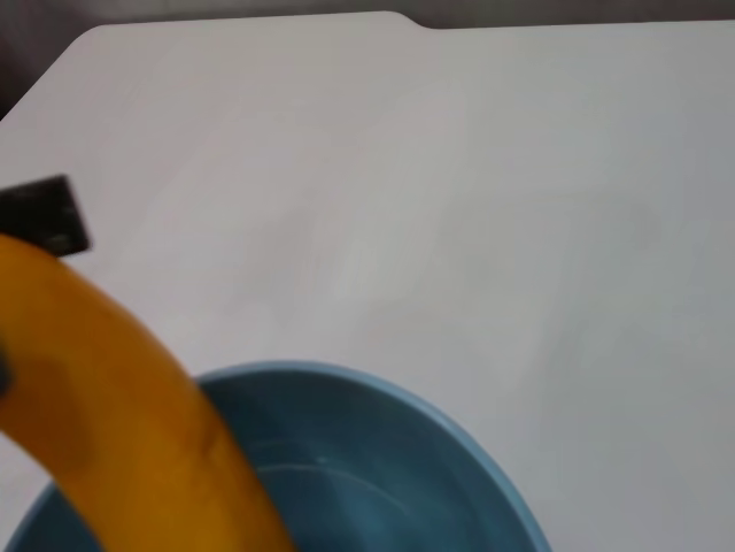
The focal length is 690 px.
the surface at [441, 45] depth from viewpoint (centimetres) ... 48.6
closest between the surface at [686, 214] and the surface at [512, 138] ... surface at [686, 214]
closer to camera (the surface at [312, 277] vs the surface at [153, 40]) ... surface at [312, 277]
d(the surface at [512, 138], the surface at [686, 214]) (centimetres) ... 11.0
